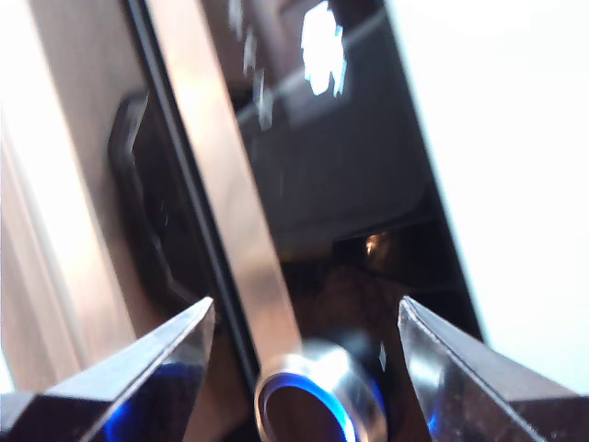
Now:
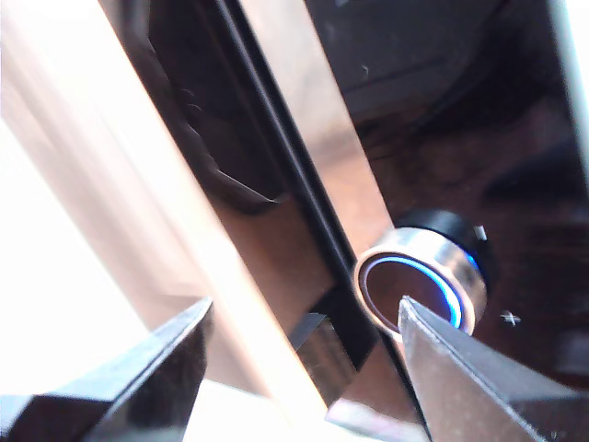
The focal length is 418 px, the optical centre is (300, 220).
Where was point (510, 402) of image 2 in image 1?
on the gripper
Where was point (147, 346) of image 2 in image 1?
on the gripper
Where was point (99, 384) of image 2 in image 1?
on the gripper
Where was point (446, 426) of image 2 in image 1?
on the gripper
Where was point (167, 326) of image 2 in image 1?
on the gripper
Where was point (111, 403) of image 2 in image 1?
on the gripper
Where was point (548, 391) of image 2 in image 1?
on the gripper
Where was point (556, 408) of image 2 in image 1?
on the gripper
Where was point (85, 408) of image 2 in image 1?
on the gripper
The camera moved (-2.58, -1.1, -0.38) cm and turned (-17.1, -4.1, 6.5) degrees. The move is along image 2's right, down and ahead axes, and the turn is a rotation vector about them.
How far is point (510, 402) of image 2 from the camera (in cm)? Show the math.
Same point in image 1: it moves with the camera, so can't triangulate
Estimated depth ≈ 7.6 cm
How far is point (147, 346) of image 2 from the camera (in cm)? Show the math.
Same point in image 1: it moves with the camera, so can't triangulate
Estimated depth ≈ 9.8 cm
